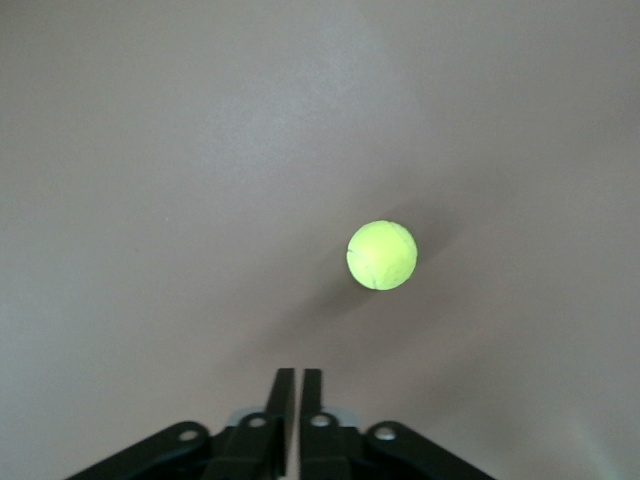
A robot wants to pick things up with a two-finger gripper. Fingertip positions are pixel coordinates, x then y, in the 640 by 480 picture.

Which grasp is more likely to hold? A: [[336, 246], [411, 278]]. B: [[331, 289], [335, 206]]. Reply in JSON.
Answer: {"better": "A", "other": "misses"}

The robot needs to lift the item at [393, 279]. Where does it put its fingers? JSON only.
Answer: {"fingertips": [[345, 280], [413, 223]]}

